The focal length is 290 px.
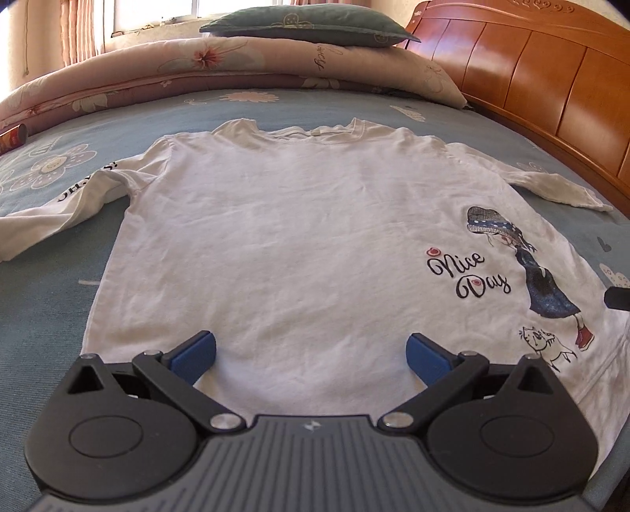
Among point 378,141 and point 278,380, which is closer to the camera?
point 278,380

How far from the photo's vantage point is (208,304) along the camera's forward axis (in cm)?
16.4

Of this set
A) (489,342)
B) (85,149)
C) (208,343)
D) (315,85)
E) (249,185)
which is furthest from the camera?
(315,85)

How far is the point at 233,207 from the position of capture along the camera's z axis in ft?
0.792

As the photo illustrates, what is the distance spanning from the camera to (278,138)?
1.264 feet

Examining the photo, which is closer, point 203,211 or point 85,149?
point 203,211

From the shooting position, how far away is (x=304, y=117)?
1.633 feet

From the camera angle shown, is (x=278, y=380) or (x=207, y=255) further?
(x=207, y=255)

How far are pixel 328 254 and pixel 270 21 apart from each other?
95.5cm

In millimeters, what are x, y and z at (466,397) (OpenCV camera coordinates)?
(46, 40, 73)

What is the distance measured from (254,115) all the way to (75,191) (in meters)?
0.352

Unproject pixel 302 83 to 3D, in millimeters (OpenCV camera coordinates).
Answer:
(-31, -572, 790)

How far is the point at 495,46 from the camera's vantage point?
2.497 feet

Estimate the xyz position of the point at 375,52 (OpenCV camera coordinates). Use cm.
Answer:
(21.2, -71.9, 78.0)

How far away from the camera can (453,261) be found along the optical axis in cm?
21.2

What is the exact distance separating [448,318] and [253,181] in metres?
0.217

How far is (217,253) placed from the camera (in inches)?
7.75

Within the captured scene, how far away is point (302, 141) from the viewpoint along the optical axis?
1.238ft

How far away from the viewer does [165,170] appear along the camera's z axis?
10.51 inches

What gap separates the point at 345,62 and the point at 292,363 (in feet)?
2.992

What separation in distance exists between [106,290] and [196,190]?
5.27 inches

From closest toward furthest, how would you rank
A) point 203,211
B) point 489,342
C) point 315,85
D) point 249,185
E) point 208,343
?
1. point 208,343
2. point 489,342
3. point 203,211
4. point 249,185
5. point 315,85
